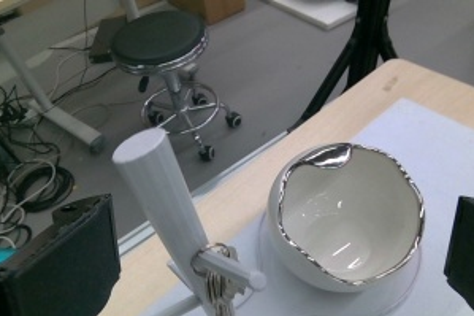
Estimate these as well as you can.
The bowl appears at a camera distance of 14 in.
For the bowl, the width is 5 in.
